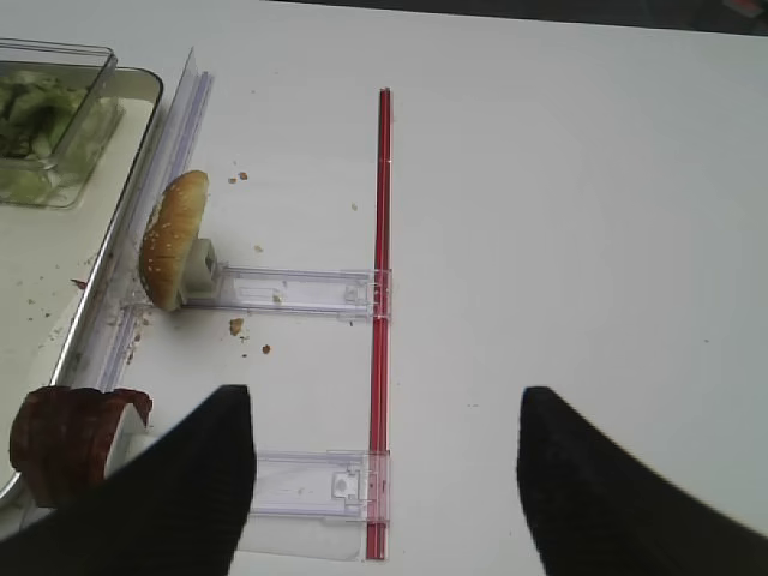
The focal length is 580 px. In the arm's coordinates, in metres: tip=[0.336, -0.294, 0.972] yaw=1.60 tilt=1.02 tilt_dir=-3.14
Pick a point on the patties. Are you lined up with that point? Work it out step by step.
Patties: pixel (66, 438)
Going straight down, the gripper lands: below the picture
Gap right in the picture ~ -0.141 m
Gap up in the picture ~ 0.056 m
Picture right, in the arm's axes = (cos(yaw), sin(yaw)) = (cos(1.60), sin(1.60)) = (-0.029, 1.000)
Picture up, in the arm's axes = (-sin(yaw), cos(yaw)) = (-1.000, -0.029)
Move = gap right * picture right + gap up * picture up = -0.141 * (-0.029, 1.000) + 0.056 * (-1.000, -0.029) = (-0.052, -0.143) m
Goal = tip + move = (0.336, -0.294) + (-0.052, -0.143) = (0.284, -0.437) m
Length of the move = sqrt((-0.052)**2 + (-0.143)**2) = 0.152 m
Lined up (within 0.02 m)? 0.152 >= 0.02, so no
